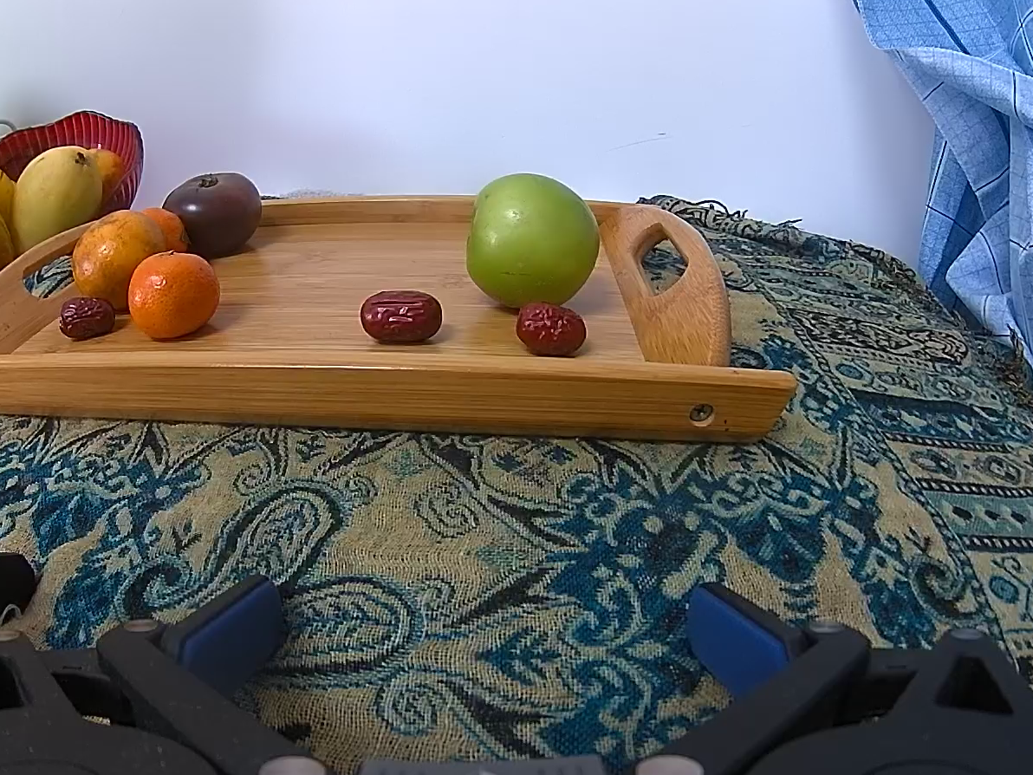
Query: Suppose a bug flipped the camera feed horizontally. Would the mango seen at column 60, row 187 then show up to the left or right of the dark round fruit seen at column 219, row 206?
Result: Right
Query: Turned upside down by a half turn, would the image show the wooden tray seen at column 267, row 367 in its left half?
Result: No
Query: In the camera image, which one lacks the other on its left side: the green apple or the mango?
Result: The mango
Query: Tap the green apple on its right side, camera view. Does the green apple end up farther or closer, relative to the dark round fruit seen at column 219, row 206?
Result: Closer
